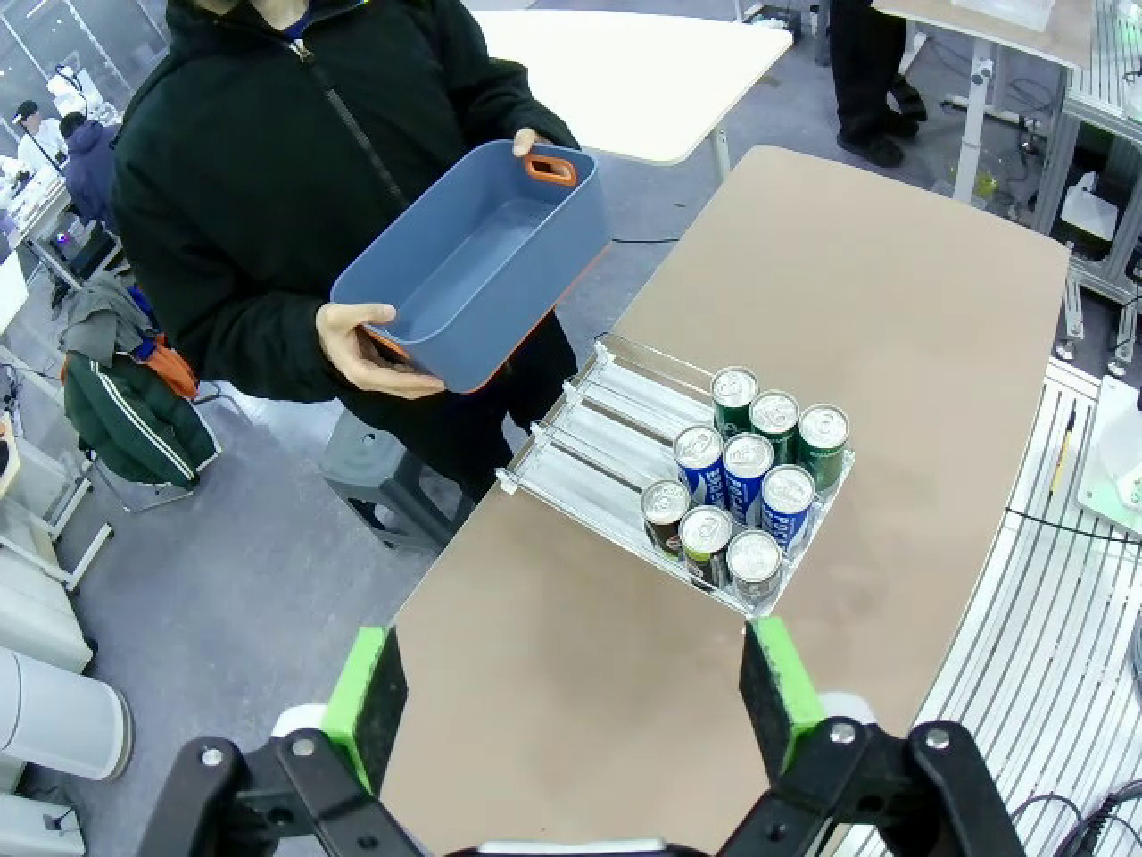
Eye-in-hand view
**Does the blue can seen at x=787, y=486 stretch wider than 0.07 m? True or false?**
false

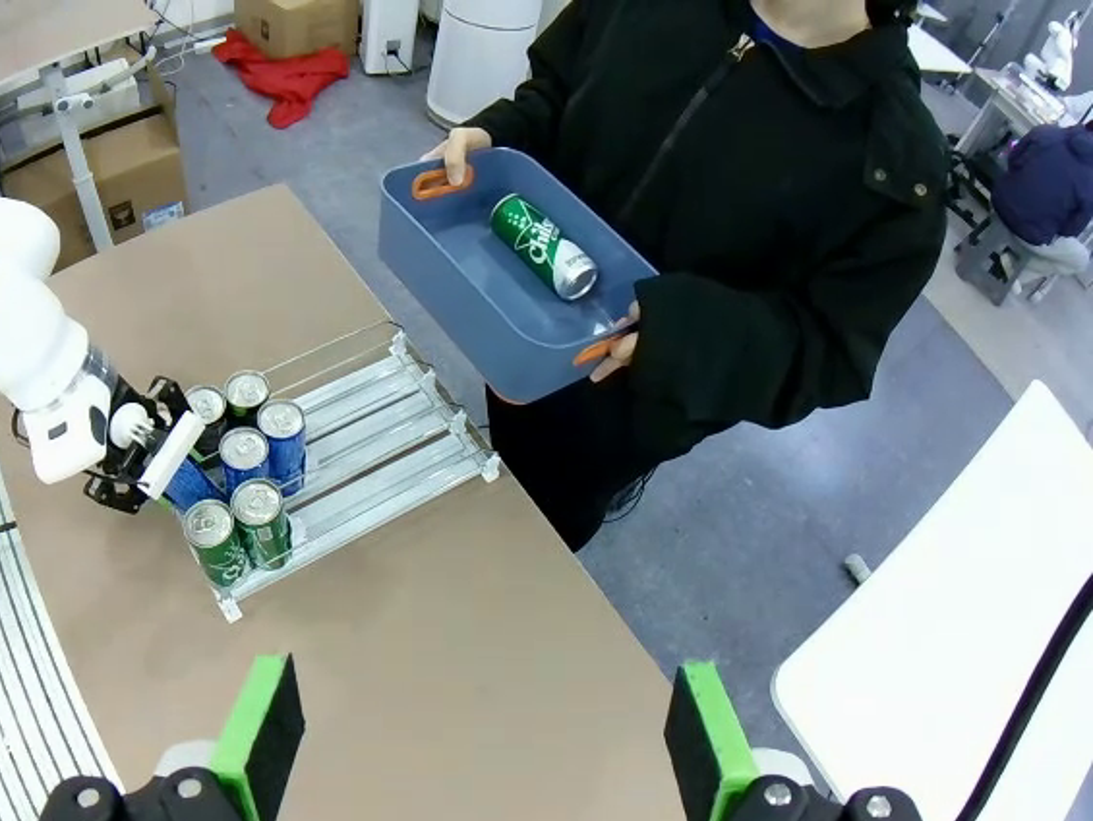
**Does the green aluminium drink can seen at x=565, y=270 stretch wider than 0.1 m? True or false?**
false

